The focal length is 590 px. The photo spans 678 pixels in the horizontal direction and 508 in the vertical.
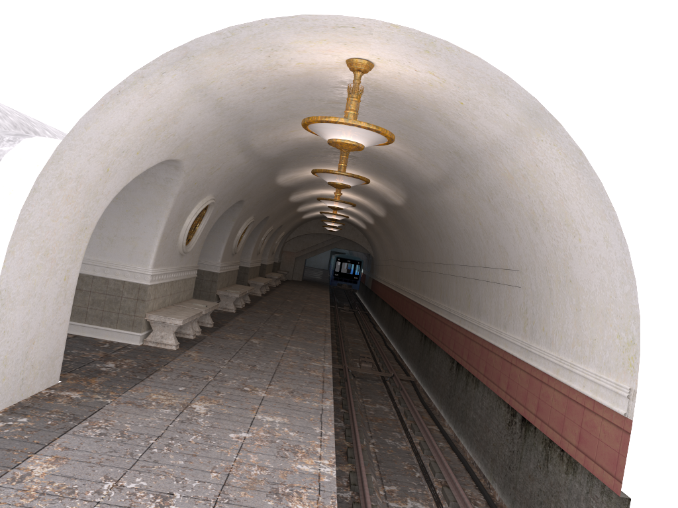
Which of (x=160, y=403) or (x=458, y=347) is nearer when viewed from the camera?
(x=160, y=403)

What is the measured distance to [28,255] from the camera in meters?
5.40

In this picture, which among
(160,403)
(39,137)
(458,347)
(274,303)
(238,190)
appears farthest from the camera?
(274,303)

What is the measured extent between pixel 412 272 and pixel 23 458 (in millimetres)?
15245

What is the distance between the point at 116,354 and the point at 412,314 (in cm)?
1101

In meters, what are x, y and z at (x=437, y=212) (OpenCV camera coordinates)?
(2.02, -0.84, 11.97)

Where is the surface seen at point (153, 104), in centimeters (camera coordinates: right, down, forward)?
(-185, -150, 588)

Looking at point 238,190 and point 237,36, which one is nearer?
point 237,36

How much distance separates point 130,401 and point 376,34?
4.57m

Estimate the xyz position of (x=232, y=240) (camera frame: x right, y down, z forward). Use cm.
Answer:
(-293, -37, 1617)

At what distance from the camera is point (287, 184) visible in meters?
15.8

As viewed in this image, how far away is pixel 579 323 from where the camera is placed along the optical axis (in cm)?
634

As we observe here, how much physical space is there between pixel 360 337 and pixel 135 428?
718 inches

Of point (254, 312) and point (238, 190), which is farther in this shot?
point (254, 312)

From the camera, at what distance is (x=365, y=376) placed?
15894 millimetres

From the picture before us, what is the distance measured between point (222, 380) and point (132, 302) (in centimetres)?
237

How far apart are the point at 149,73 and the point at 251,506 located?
373cm

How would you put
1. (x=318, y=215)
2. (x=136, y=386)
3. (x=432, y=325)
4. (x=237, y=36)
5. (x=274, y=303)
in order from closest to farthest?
(x=237, y=36)
(x=136, y=386)
(x=432, y=325)
(x=274, y=303)
(x=318, y=215)

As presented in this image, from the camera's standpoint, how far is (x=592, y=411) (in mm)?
5843

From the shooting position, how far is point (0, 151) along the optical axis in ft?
23.3

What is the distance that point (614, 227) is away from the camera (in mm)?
5238

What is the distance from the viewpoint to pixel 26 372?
5800mm

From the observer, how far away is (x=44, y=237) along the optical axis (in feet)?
18.3
